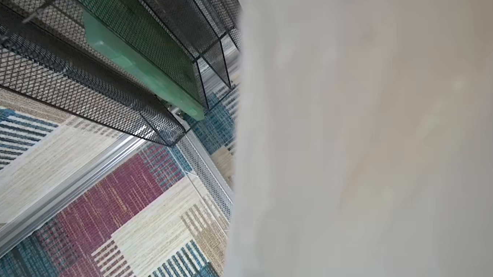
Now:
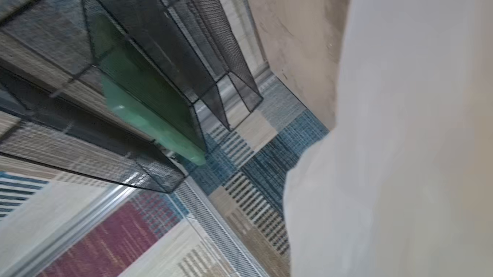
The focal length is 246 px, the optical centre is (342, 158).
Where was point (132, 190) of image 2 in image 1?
[140, 143]
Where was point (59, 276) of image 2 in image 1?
[75, 217]
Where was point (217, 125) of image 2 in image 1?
[222, 85]
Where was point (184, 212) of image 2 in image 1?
[188, 168]
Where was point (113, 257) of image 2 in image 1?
[122, 205]
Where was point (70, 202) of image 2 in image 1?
[82, 149]
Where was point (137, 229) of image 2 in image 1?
[144, 180]
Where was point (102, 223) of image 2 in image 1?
[113, 172]
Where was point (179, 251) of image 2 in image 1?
[181, 205]
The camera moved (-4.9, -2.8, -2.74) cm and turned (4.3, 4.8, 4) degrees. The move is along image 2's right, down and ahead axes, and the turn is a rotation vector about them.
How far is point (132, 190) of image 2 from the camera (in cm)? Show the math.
In image 1: (140, 143)
Lens distortion: small
Corrected for the turn = (140, 143) rotated by (-4.3, -4.8, -4) degrees = (103, 177)
Parallax in x = 103 - 132 = -29 px
Pixels from centre = 103 - 342 = -239 px
Depth = (focal length * move right - pixels from centre * move ahead) / parallax = (246 * (-4.9) - (-239) * (-2.74)) / (-29) = (-1205.4 - 654.86) / (-29) = -1860.26 / (-29) = 64.1 cm
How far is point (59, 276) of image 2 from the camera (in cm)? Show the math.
In image 1: (75, 217)
Lens distortion: small, but non-square pixels can throw off triangulation
Depth by eye ~ 58.9 cm
